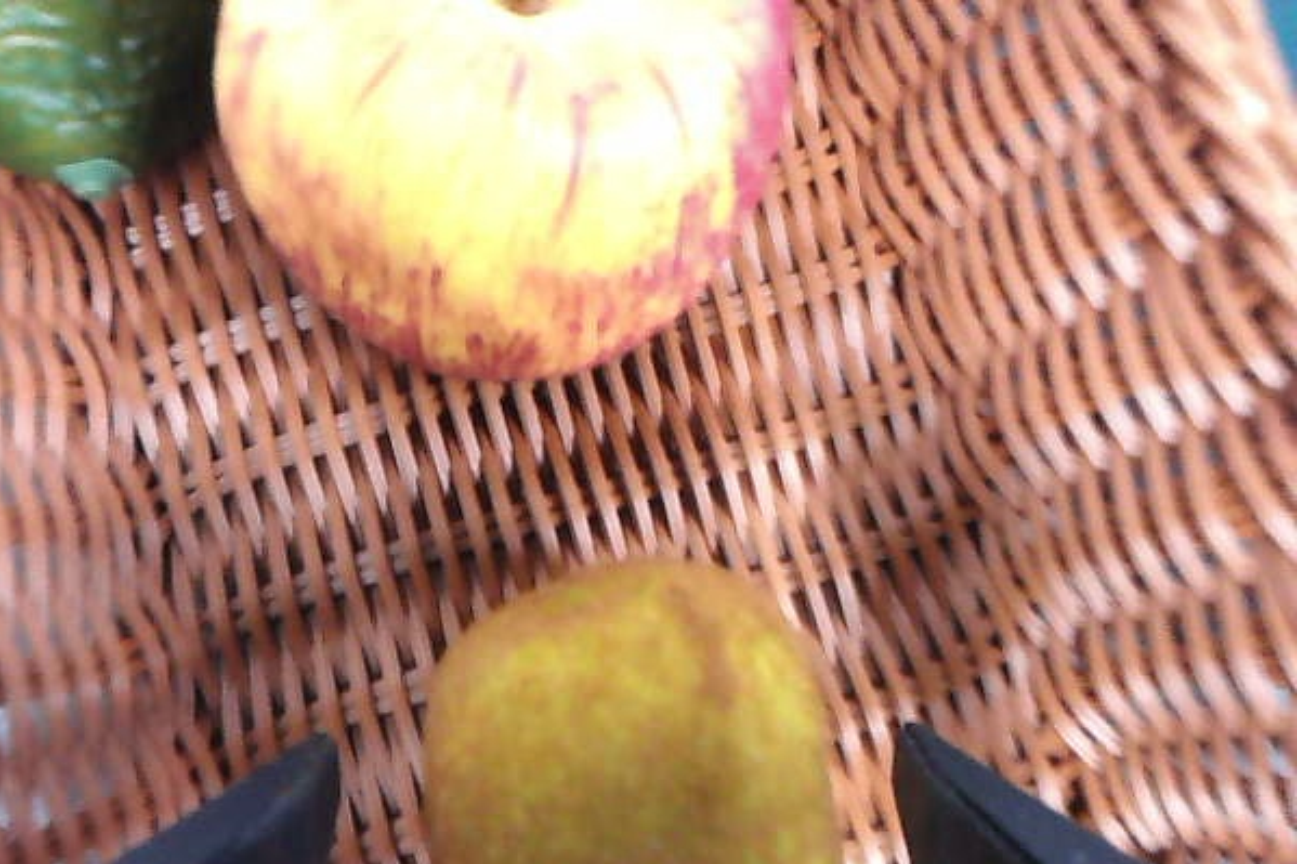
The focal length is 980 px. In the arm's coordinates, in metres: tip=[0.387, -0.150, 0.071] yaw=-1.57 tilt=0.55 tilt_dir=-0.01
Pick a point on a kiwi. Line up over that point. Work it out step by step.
Kiwi: pixel (639, 813)
Where the gripper would land: (628, 757)
Error right in the picture: about 0.001 m
Error up in the picture: about -0.006 m
Picture right, in the arm's axes = (cos(yaw), sin(yaw)) = (cos(-1.57), sin(-1.57)) = (0.001, -1.000)
Picture up, in the arm's axes = (-sin(yaw), cos(yaw)) = (1.000, 0.001)
Move = error right * picture right + error up * picture up = 0.001 * (0.001, -1.000) + (-0.006) * (1.000, 0.001) = (-0.006, -0.001) m
New position = tip + move = (0.387, -0.150) + (-0.006, -0.001) = (0.381, -0.151) m
Length of the move = sqrt((-0.006)^2 + (-0.001)^2) = 0.006 m
Lined up before moving (within 0.02 m)? 0.006 < 0.02, so yes
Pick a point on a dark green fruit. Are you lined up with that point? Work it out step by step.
Dark green fruit: pixel (50, 89)
Where the gripper would land: (628, 757)
Error right in the picture: about -0.076 m
Error up in the picture: about 0.086 m
Picture right, in the arm's axes = (cos(yaw), sin(yaw)) = (cos(-1.57), sin(-1.57)) = (0.001, -1.000)
Picture up, in the arm's axes = (-sin(yaw), cos(yaw)) = (1.000, 0.001)
Move = error right * picture right + error up * picture up = -0.076 * (0.001, -1.000) + 0.086 * (1.000, 0.001) = (0.086, 0.076) m
New position = tip + move = (0.387, -0.150) + (0.086, 0.076) = (0.473, -0.074) m
Length of the move = sqrt(0.086^2 + 0.076^2) = 0.115 m
Lined up (within 0.02 m)? 0.115 >= 0.02, so no
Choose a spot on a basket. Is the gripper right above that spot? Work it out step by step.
Basket: pixel (994, 432)
Where the gripper would land: (628, 757)
Error right in the picture: about 0.060 m
Error up in the picture: about 0.050 m
Picture right, in the arm's axes = (cos(yaw), sin(yaw)) = (cos(-1.57), sin(-1.57)) = (0.001, -1.000)
Picture up, in the arm's axes = (-sin(yaw), cos(yaw)) = (1.000, 0.001)
Move = error right * picture right + error up * picture up = 0.060 * (0.001, -1.000) + 0.050 * (1.000, 0.001) = (0.050, -0.060) m
New position = tip + move = (0.387, -0.150) + (0.050, -0.060) = (0.437, -0.210) m
Length of the move = sqrt(0.050^2 + (-0.060)^2) = 0.078 m
Lined up (within 0.02 m)? 0.078 >= 0.02, so no
